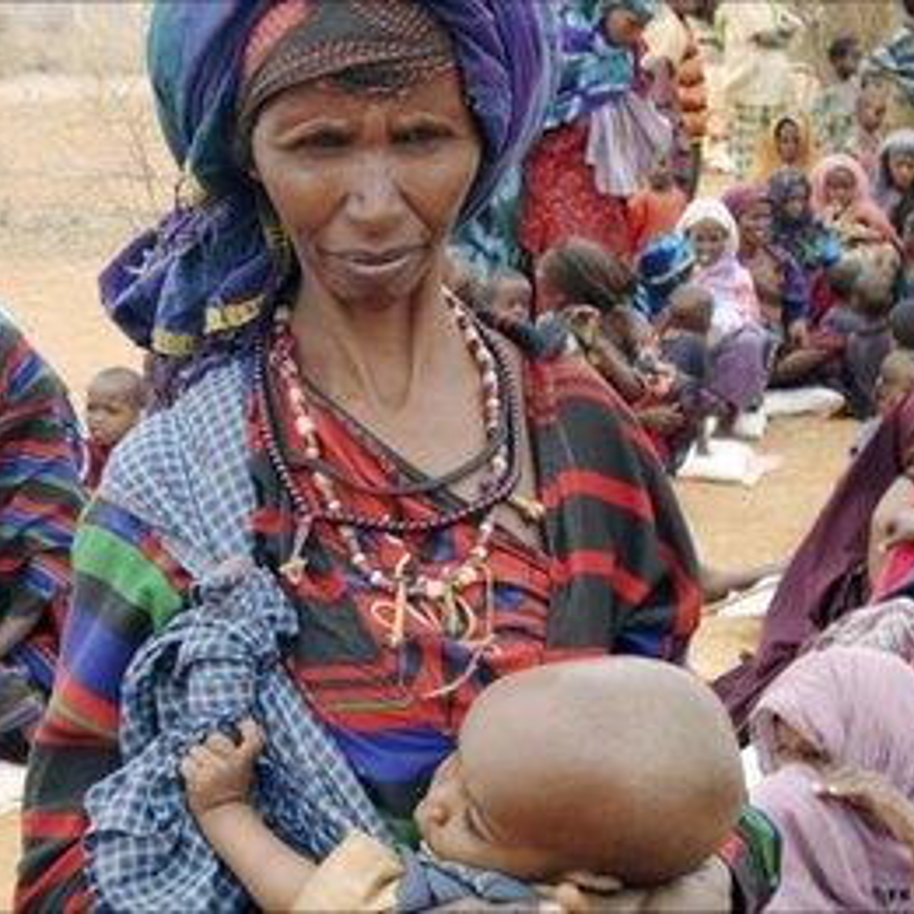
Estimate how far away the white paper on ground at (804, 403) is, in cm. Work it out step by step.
Edges: (763, 401), (846, 401)
True size ≈ 36.1 cm
Size in the image = 846 - 763 = 83 px
Focal length ≈ 2350 px
Depth = focal length * true size / size in the image = 2350 * 36.1 / 83 = 1022.1 cm
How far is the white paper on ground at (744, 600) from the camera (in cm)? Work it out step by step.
Edges: (715, 612), (779, 580)
True size ≈ 22.5 cm
Size in the image = sqrt((779 - 715)^2 + (612 - 580)^2) = 72 px
Depth = focal length * true size / size in the image = 2350 * 22.5 / 72 = 734.4 cm
